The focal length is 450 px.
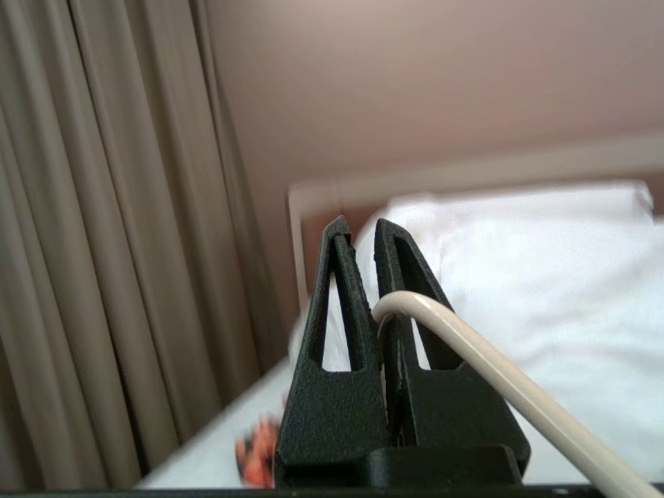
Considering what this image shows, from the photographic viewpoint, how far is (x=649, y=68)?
1361 mm

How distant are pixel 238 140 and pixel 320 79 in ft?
1.630

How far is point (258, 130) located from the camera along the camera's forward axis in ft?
6.657

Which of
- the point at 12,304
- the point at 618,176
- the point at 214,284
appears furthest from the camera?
the point at 214,284

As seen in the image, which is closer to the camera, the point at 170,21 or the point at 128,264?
the point at 128,264

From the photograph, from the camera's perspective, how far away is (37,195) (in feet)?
4.337

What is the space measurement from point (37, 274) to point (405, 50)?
4.823 feet

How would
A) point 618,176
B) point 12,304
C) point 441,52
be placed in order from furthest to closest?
point 441,52, point 618,176, point 12,304

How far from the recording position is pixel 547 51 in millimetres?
1475

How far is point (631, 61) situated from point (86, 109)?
1763 millimetres

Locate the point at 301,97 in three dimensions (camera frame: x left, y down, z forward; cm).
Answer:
(13.2, -65.3, 190.2)

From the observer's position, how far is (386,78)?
1.732 metres

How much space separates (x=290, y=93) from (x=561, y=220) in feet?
4.388

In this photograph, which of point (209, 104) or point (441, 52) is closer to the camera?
point (441, 52)

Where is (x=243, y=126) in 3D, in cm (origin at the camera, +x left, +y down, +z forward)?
(41.7, -56.8, 205.6)

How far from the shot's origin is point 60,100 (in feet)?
4.577

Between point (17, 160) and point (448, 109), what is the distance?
1436 millimetres

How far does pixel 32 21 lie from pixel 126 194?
0.588m

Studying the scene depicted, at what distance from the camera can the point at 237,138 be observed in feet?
6.829

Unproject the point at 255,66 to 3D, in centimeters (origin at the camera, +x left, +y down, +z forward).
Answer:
(34.3, -81.1, 196.2)

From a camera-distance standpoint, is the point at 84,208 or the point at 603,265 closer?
the point at 603,265

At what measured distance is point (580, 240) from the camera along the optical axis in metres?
0.877

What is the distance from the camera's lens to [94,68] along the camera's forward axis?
4.904ft
